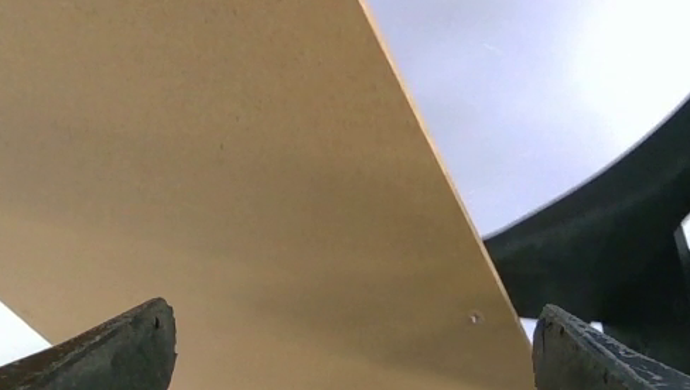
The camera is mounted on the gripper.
The spot at pixel <417, 33> is it farther from camera than the spot at pixel <24, 373>? (yes/no)
Yes
Camera-to-spot at pixel <542, 88> range, in centimetres?
The scene depth at the spot at pixel <542, 88> is 72.3 centimeters.
How far off is the spot at pixel <458, 156> from whoever took this picture, in centimetres?
The estimated depth of the spot at pixel <458, 156> from the camera is 81.3 centimeters.
Say whether the spot at pixel <587, 280> is located less than 9.1 centimeters from the camera that shot this. (yes/no)
No
Judge whether the spot at pixel <489, 41> lies more than 51 centimeters away from the camera. (yes/no)
Yes
The spot at pixel <642, 93>: less than 50 centimeters from camera? (yes/no)
No
